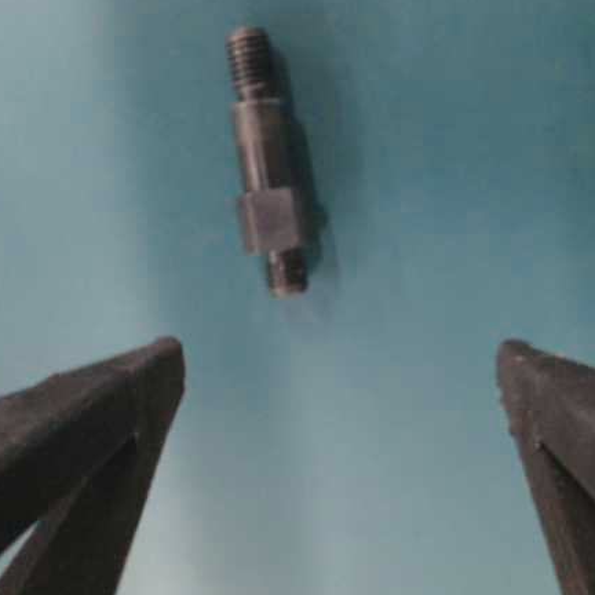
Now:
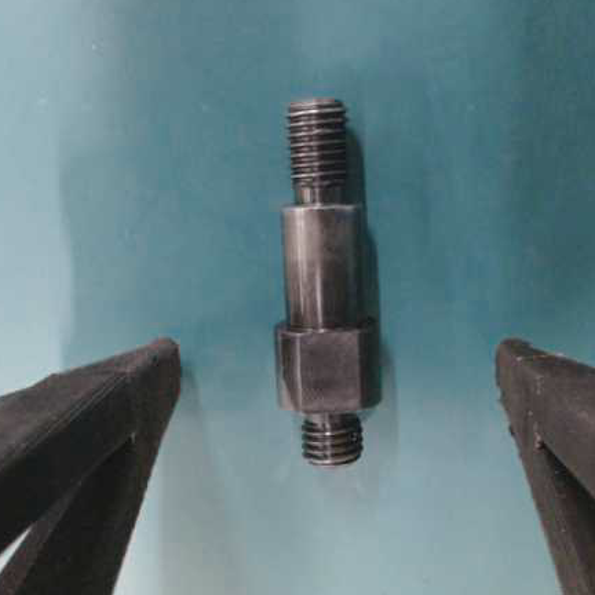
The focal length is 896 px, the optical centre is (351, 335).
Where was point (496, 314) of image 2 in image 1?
[382, 162]
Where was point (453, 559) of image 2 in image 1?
[379, 361]
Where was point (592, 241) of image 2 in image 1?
[446, 98]
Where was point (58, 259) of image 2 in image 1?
[59, 156]
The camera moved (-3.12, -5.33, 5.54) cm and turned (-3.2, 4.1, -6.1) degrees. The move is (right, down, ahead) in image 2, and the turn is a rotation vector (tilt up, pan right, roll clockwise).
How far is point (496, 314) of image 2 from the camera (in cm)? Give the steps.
Same point in image 1: (382, 162)
Lens distortion: small
Without the rotation = (382, 162) rotated by (3.2, -4.1, 6.1) degrees = (339, 111)
Shift in y = 111 - 314 = -203 px
Pixels from centre = 111 - 335 = -224 px
Depth = (focal length * move down - pixels from centre * move ahead) / shift = (896 * (-5.33) - (-224) * 5.54) / (-203) = (-4775.68 - (-1240.96)) / (-203) = -3534.72 / (-203) = 17.4 cm
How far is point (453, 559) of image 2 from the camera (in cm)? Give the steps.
Same point in image 1: (379, 361)
Lens distortion: small
Without the rotation = (379, 361) rotated by (3.2, -4.1, 6.1) degrees = (315, 310)
Shift in y = 310 - 559 = -249 px
Pixels from centre = 310 - 335 = -25 px
Depth = (focal length * move down - pixels from centre * move ahead) / shift = (896 * (-5.33) - (-25) * 5.54) / (-249) = (-4775.68 - (-138.5)) / (-249) = -4637.18 / (-249) = 18.6 cm
